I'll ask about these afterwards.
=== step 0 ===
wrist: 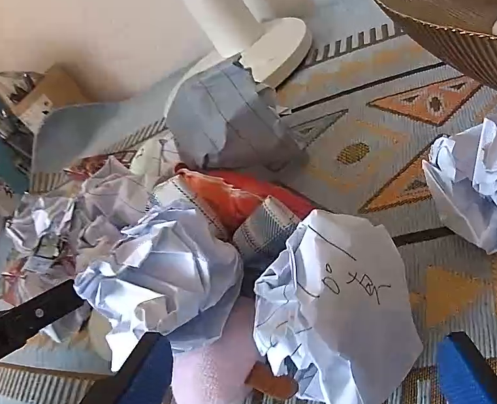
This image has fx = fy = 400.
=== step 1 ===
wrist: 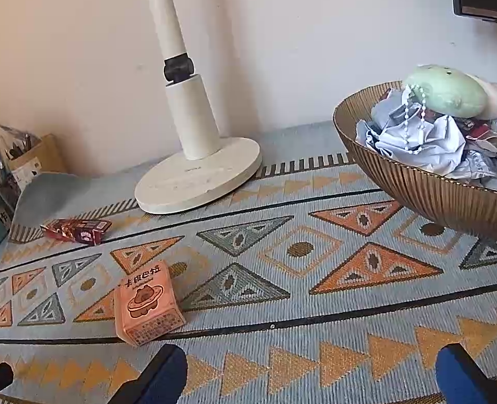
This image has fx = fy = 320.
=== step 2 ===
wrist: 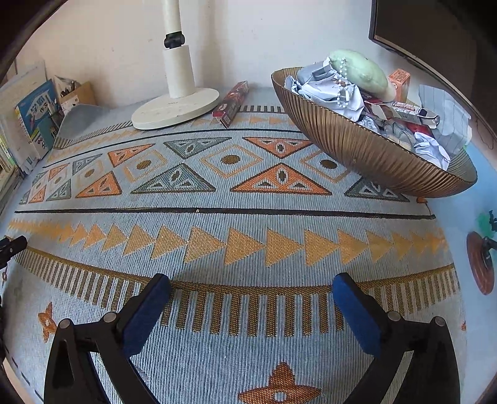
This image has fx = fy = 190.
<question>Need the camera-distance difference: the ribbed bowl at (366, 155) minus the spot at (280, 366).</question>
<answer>2.5 cm</answer>
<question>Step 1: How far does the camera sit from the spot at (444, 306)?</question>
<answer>14.9 cm</answer>
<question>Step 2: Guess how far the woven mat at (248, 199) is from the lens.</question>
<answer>15.2 cm</answer>
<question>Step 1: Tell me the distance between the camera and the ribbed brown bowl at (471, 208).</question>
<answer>13.0 cm</answer>
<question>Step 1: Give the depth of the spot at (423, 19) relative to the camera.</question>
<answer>33.0 cm</answer>
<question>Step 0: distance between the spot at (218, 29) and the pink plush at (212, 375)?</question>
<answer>32.1 cm</answer>
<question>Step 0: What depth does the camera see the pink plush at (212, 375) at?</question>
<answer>14.1 cm</answer>
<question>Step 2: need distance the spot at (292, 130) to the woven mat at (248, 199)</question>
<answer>13.0 cm</answer>
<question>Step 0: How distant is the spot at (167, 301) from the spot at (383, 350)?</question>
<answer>7.3 cm</answer>
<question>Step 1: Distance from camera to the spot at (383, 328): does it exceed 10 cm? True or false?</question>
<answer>true</answer>
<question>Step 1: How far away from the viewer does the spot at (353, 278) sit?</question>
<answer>18.8 cm</answer>
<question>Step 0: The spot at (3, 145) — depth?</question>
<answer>59.6 cm</answer>
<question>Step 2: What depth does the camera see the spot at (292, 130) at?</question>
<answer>22.1 cm</answer>
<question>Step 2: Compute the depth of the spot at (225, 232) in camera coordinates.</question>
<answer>13.4 cm</answer>
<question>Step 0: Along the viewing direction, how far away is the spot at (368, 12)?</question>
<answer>32.6 cm</answer>
